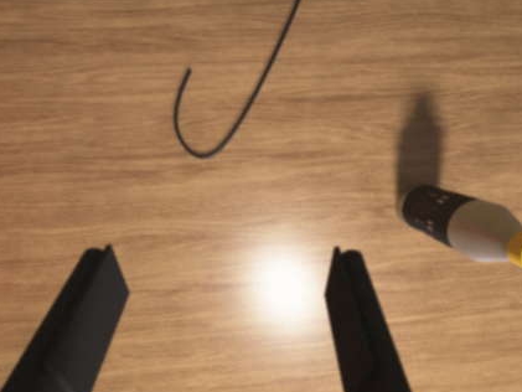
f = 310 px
depth diff the surface at [376, 232] - the bottle @ [474, 227]: 12.0 cm
the surface at [46, 239] depth (from camera): 35.5 cm
depth reading for the surface at [76, 191]: 34.7 cm
the surface at [207, 213] distance from viewpoint: 37.2 cm
